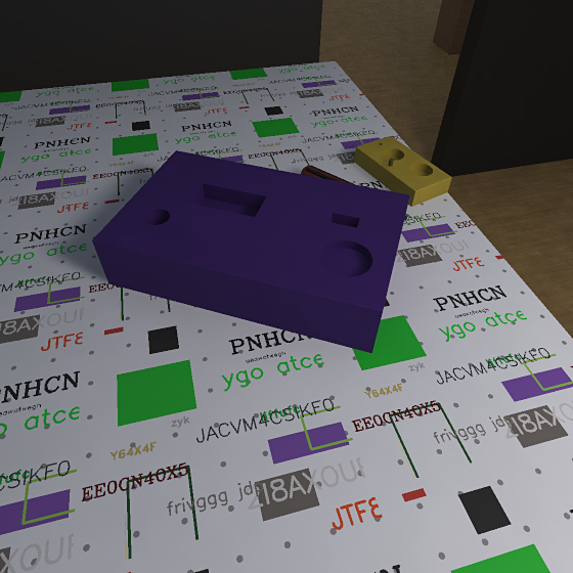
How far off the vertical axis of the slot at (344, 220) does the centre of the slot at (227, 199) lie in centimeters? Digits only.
9.8
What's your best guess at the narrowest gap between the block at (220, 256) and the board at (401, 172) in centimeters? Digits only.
5.1
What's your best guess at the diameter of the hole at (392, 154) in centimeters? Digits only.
2.4
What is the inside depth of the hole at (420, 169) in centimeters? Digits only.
0.9
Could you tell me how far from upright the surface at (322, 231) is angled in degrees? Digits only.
90
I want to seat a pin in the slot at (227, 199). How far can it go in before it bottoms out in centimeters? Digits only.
1.5
